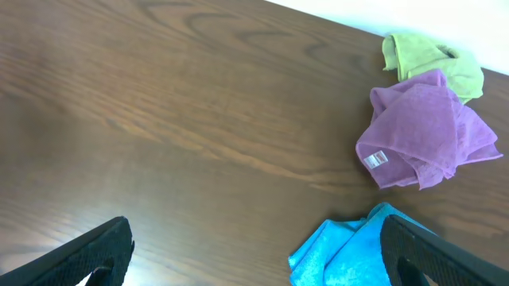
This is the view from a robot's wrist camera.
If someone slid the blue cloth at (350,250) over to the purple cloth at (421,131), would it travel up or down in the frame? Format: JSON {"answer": "up"}
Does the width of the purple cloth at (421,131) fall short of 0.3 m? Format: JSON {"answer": true}
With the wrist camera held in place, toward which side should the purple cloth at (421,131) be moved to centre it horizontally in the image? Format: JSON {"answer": "left"}
